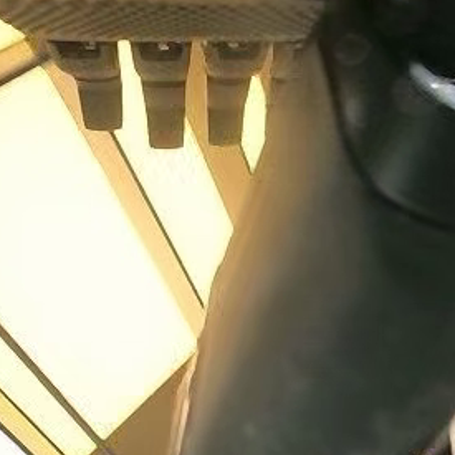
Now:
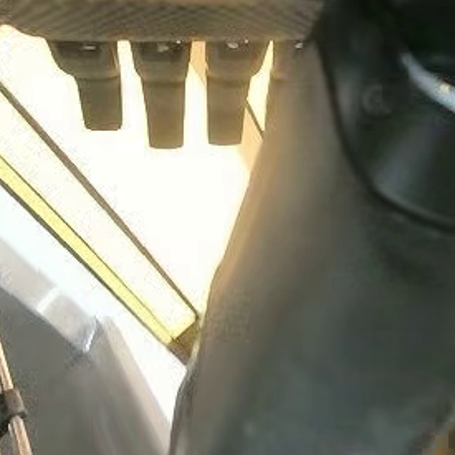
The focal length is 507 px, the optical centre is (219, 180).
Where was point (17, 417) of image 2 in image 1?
out of view
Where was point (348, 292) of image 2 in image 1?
on the gripper
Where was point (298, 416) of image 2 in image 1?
on the gripper
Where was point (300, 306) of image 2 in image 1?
on the gripper
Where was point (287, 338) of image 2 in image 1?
on the gripper
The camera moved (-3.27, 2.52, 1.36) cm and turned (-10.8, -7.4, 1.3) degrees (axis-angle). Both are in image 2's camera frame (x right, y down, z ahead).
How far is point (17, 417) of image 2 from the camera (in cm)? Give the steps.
Match in image 1: out of view, so can't triangulate
Estimated depth ≈ 29.9 cm
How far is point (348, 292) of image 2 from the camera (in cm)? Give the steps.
Match in image 1: it moves with the camera, so can't triangulate
Estimated depth ≈ 5.8 cm
